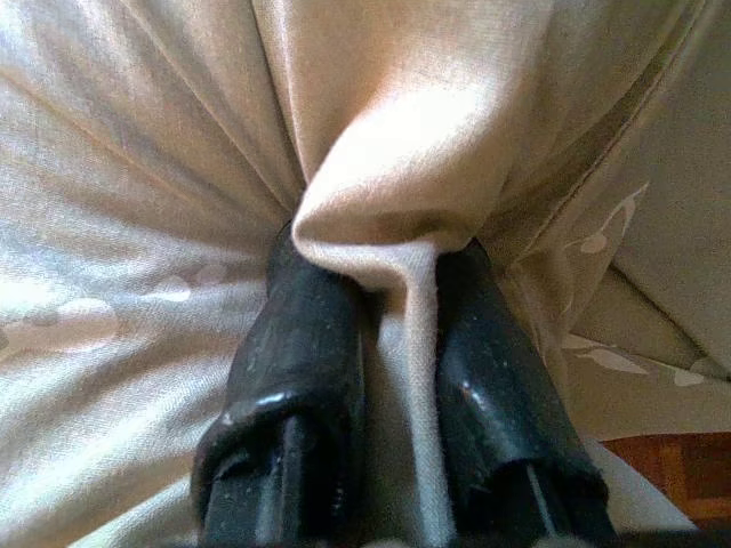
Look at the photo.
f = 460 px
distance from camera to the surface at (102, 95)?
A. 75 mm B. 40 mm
A
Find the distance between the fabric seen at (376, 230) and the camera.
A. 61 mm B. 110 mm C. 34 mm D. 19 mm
A
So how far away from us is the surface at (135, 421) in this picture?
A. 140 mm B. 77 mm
B
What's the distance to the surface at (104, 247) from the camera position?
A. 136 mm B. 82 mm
B
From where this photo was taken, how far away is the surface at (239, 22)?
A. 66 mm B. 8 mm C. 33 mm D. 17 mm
A
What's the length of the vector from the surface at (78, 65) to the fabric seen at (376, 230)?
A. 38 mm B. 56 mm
B
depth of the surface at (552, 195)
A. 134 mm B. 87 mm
B
